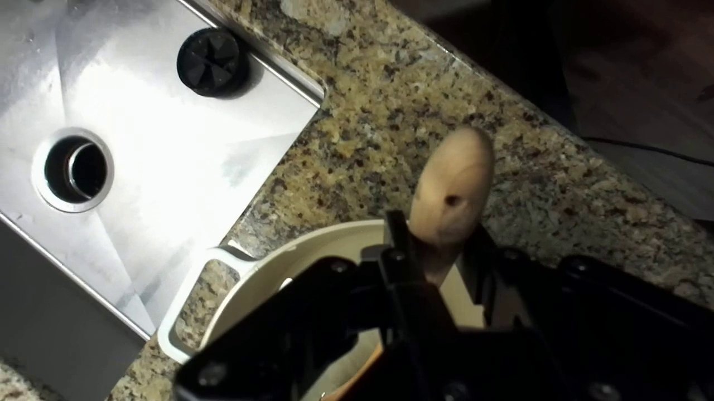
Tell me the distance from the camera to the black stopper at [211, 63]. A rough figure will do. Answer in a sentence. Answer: The picture puts the black stopper at [211, 63] at a depth of 494mm.
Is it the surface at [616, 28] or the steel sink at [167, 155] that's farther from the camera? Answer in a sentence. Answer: Comparing the surface at [616, 28] with the steel sink at [167, 155], the object at greater depth is the surface at [616, 28].
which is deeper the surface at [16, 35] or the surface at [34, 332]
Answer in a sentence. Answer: Checking the surface at [16, 35] against the surface at [34, 332], the farther from the camera turns out to be the surface at [16, 35].
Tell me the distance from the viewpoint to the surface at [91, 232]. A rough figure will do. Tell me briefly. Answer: Measured from the camera, the surface at [91, 232] is 542mm away.
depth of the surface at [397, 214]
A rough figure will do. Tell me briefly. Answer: The surface at [397, 214] lies at roughly 172mm from the camera.
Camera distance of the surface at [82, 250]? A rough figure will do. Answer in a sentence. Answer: The picture puts the surface at [82, 250] at a depth of 542mm.
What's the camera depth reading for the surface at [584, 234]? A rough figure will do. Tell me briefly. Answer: From the lens, the surface at [584, 234] is about 334mm away.
